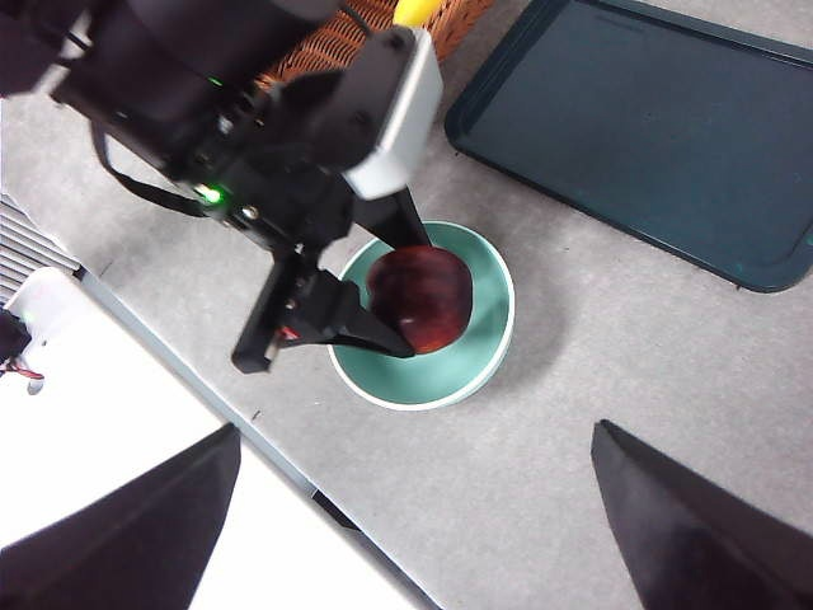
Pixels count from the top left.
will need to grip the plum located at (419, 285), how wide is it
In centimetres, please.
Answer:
Roughly 5.7 centimetres
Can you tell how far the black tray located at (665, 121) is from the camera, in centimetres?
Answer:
Roughly 39.1 centimetres
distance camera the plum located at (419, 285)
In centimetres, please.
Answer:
Roughly 28.7 centimetres
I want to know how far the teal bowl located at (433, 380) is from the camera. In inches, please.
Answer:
Roughly 14.0 inches
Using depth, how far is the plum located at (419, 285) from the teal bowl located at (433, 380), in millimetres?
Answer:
Roughly 89 millimetres
